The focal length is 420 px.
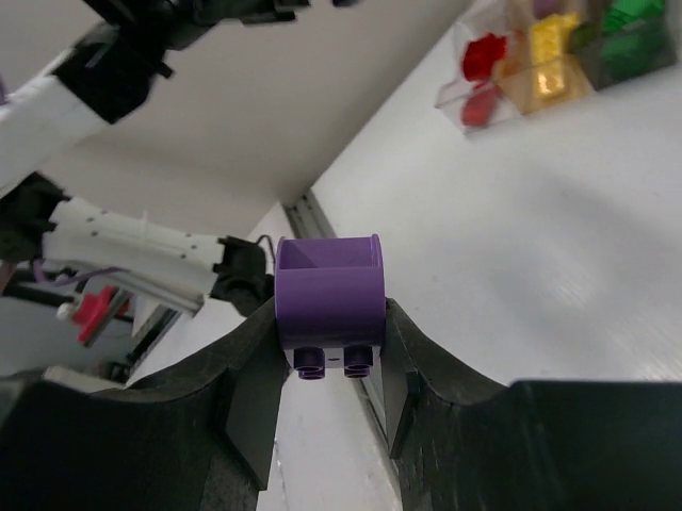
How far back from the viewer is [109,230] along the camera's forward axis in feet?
1.59

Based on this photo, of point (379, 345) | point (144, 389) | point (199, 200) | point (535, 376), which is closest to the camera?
point (144, 389)

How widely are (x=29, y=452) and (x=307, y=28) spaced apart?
0.78 m

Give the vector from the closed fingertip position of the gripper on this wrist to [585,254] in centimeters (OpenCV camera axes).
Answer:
(21.5, -1.7, 22.1)

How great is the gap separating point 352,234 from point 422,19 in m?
0.43

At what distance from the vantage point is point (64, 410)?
0.124 ft

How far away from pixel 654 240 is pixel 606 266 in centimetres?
4.0

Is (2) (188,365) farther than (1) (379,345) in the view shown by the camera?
No

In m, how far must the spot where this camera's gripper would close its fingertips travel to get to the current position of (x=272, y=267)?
0.60

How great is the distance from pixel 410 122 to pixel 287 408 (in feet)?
1.53

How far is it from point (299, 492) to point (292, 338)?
0.42 metres

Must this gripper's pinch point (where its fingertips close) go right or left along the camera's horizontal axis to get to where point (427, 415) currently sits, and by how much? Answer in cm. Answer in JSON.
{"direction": "right", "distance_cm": 1.6}

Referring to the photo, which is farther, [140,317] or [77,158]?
[140,317]

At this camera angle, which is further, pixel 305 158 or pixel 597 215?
pixel 305 158

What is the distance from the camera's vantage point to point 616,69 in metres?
0.41

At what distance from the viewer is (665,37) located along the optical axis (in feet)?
1.23

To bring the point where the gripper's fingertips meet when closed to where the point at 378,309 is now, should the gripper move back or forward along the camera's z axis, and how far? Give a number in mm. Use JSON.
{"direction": "back", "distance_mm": 28}

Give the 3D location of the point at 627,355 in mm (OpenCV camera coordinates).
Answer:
(209, 77, 312)

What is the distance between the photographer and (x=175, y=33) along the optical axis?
315 mm

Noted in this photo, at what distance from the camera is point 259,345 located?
0.326 feet

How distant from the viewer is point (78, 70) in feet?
1.06

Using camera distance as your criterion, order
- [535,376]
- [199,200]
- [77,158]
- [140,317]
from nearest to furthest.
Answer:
[535,376]
[77,158]
[199,200]
[140,317]

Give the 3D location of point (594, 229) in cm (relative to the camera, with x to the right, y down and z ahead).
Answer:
(22.1, -2.1, 37.5)

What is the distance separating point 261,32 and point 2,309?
89.66 inches

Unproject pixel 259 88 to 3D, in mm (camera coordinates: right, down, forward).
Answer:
(-160, -289, 735)

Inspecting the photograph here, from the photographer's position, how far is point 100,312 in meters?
1.36

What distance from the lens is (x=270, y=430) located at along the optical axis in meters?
0.11
